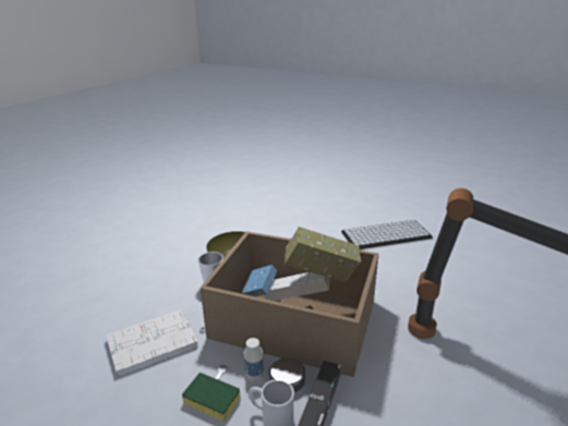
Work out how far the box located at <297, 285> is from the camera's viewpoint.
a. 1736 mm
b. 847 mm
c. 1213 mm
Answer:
c
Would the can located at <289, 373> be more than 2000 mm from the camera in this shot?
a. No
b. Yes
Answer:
a
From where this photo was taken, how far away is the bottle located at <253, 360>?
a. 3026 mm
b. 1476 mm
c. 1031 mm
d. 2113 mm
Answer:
c
